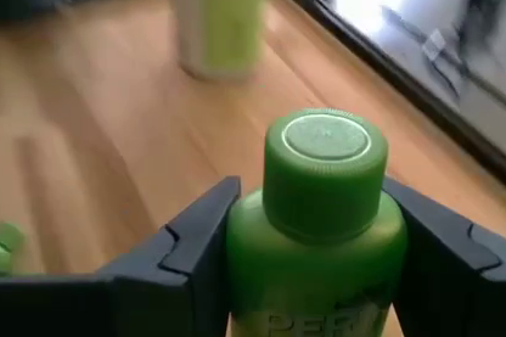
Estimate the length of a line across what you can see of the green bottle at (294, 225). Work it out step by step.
Real size ≈ 3.5 cm
Edges: (228, 225), (404, 225)
Size in the image = 404 - 228 = 176 px
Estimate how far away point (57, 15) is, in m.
0.520
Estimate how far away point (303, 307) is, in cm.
6.9
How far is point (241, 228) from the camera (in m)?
0.075
